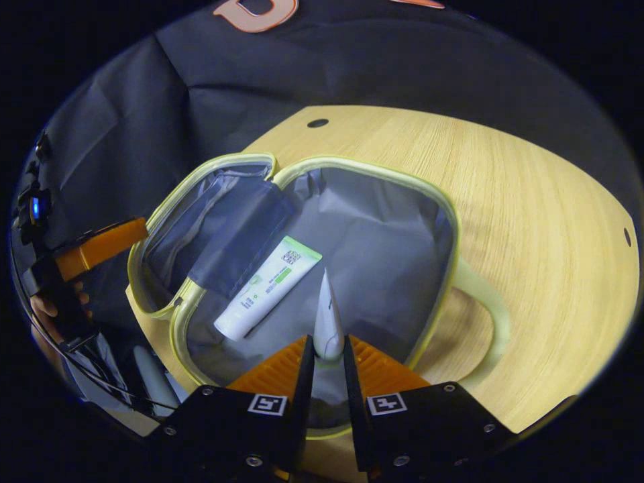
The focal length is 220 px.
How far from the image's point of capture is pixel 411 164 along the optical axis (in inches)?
11.72

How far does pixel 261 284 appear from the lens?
23.4cm

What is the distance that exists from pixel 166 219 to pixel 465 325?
47.0cm

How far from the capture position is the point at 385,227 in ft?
0.81

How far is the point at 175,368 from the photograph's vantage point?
0.23m

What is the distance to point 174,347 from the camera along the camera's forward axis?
0.16 meters

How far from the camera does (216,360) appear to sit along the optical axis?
7.77 inches

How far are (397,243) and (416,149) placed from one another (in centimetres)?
21.0

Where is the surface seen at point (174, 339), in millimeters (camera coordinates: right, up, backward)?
(-158, -116, -165)

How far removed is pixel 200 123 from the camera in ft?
1.77

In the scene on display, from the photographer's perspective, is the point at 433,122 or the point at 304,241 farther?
the point at 433,122

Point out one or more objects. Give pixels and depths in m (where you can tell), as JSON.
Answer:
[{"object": "suitcase", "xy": [363, 168], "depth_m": 0.223}, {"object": "table", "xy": [531, 201]}, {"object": "white tube", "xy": [327, 318], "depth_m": 0.130}]

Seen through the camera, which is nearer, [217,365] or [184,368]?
[184,368]

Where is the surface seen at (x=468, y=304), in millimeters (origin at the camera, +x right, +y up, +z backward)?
(155, -74, -180)

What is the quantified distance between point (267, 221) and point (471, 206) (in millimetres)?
265

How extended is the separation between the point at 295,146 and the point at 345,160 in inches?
9.15

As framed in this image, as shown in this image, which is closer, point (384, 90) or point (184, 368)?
point (184, 368)

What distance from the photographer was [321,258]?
0.25 m
